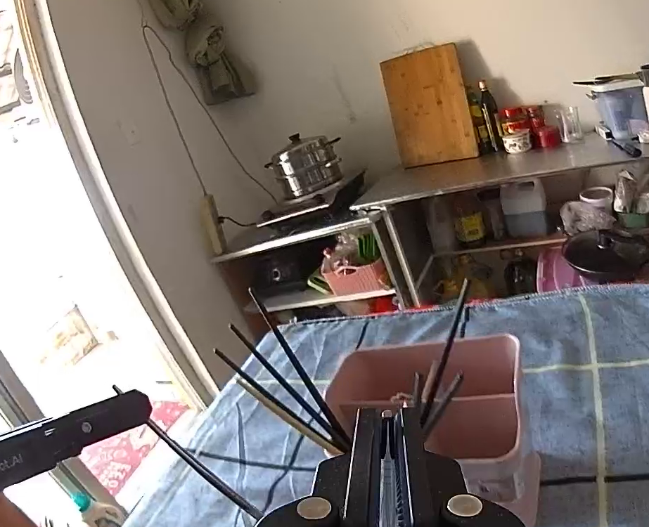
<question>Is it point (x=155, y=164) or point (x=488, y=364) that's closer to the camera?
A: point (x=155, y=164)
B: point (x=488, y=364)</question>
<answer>B</answer>
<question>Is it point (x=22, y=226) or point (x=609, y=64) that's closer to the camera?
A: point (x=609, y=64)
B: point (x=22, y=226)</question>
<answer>A</answer>
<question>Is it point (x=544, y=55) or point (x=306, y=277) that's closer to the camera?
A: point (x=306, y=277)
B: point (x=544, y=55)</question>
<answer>B</answer>
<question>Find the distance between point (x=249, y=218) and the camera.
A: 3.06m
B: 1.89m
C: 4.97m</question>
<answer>B</answer>
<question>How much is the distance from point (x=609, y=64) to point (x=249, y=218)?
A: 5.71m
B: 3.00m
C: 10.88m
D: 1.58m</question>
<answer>D</answer>
